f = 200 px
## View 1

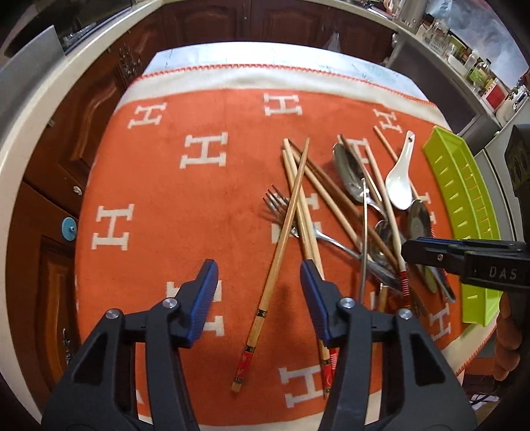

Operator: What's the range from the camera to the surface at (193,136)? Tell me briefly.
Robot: About 203 mm from the camera.
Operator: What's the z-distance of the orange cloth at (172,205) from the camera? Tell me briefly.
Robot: Depth: 171 mm.
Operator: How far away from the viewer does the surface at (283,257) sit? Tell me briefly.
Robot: 162 mm.
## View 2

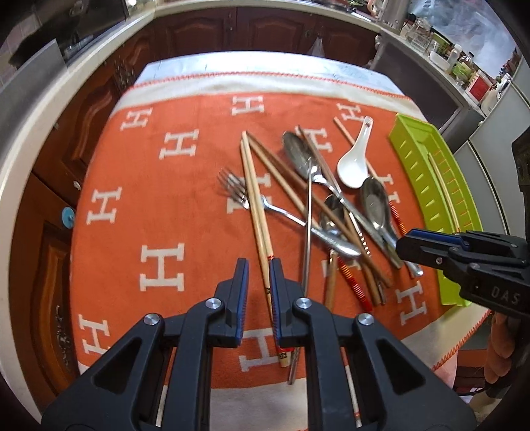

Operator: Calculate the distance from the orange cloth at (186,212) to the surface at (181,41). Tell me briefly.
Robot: About 894 mm.
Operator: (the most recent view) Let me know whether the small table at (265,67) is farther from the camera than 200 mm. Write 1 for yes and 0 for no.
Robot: 1
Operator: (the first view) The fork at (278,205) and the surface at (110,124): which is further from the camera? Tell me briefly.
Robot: The surface at (110,124) is deeper.
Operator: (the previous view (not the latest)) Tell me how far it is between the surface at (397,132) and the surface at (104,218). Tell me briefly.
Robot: approx 396 mm
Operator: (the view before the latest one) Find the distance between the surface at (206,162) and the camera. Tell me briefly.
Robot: The depth is 191 mm.
